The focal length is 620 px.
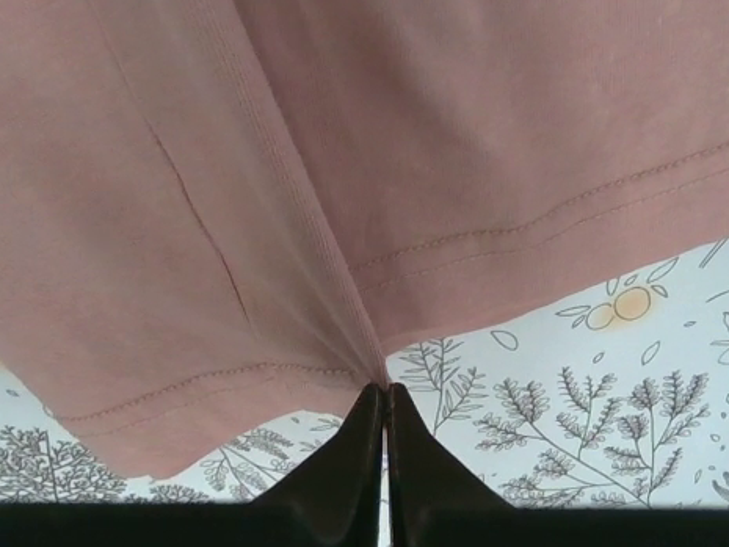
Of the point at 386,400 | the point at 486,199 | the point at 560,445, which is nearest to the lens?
the point at 386,400

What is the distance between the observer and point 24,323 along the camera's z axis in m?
0.16

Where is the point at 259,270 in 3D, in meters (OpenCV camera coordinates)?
(-0.025, -0.001, 0.151)

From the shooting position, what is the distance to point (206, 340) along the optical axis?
0.535 feet

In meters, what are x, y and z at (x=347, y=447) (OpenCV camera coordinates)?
(-0.003, 0.028, 0.097)

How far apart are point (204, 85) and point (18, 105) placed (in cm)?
3.8

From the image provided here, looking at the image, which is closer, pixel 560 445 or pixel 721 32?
pixel 721 32

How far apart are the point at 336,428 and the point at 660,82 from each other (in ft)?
0.44

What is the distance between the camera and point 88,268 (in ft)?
0.49

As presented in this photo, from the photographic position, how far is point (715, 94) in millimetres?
140

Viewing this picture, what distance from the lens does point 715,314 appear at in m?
0.18

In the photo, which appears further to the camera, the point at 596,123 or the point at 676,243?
the point at 676,243

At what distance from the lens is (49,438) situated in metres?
0.18

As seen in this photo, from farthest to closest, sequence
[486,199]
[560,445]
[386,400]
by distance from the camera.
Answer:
[560,445]
[486,199]
[386,400]

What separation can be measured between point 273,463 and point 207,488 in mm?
26

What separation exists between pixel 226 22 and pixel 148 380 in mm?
99

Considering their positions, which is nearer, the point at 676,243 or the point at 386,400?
the point at 386,400

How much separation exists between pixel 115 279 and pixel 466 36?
98 mm

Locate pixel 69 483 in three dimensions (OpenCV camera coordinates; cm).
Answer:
(-9.5, 6.8, 19.8)

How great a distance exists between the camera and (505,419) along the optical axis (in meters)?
0.20

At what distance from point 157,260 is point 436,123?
0.07 metres

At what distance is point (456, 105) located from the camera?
0.13 meters

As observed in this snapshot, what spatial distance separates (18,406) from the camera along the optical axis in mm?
177
